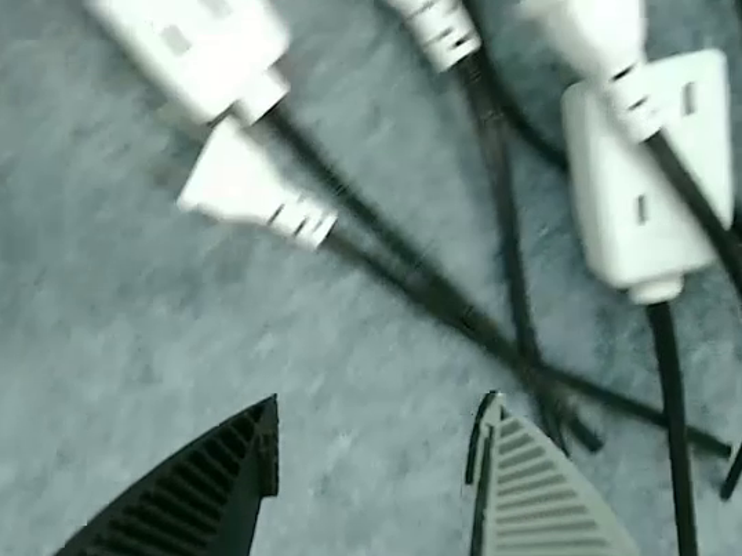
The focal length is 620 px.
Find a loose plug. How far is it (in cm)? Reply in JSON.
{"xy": [251, 192], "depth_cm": 16.4}
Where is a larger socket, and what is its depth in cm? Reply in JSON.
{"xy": [639, 174], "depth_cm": 13.7}
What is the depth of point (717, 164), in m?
0.14
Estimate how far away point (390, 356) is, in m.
0.18
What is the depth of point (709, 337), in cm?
17.4
